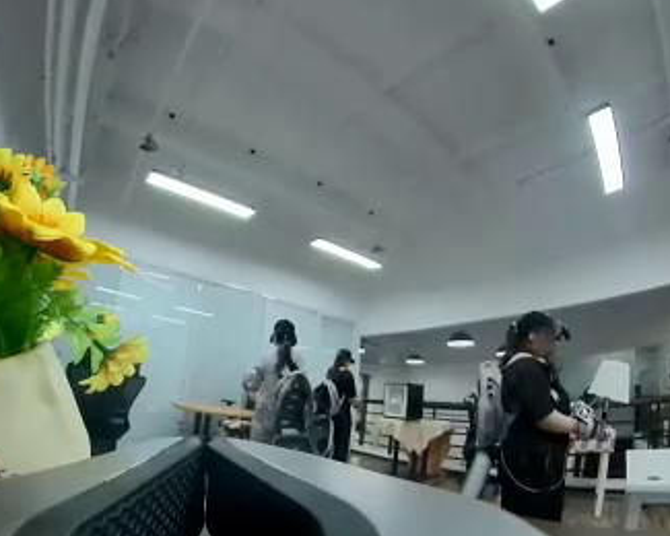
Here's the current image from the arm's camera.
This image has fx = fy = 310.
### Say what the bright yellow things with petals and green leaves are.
flowers

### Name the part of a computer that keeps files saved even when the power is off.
the storage drive

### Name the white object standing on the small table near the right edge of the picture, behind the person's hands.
a lamp

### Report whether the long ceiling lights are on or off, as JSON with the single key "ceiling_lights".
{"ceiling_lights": "on"}

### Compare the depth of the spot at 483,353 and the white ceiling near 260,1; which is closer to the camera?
Pretty sure it's the white ceiling near 260,1.

